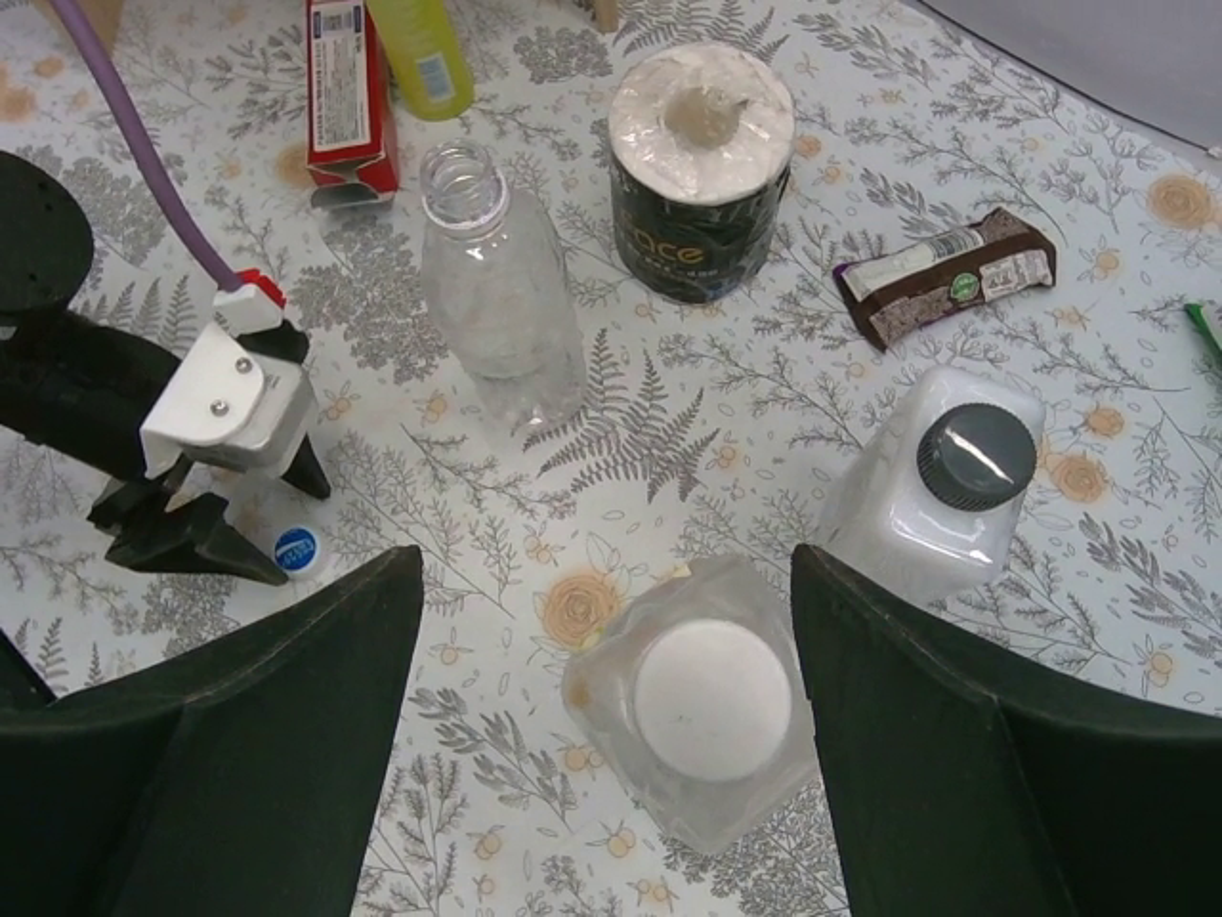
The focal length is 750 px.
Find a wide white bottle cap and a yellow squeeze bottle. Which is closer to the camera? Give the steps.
Wide white bottle cap: at (711, 696), depth: about 18.3 cm
Yellow squeeze bottle: at (417, 37), depth: about 45.8 cm
Compare the depths: 18.3 < 45.8
Closer: wide white bottle cap
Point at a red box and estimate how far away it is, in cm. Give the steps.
Pixel: (354, 144)
Edge pixels: (307, 105), (391, 103)
Size in the image = sqrt((391 - 307)^2 + (105 - 103)^2) = 84 px
Real size: about 5.3 cm
Distance = focal length * real size / size in the image = 750 * 5.3 / 84 = 47.3 cm
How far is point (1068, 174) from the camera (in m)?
0.477
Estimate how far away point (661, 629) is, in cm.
19.7
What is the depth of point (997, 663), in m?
0.088
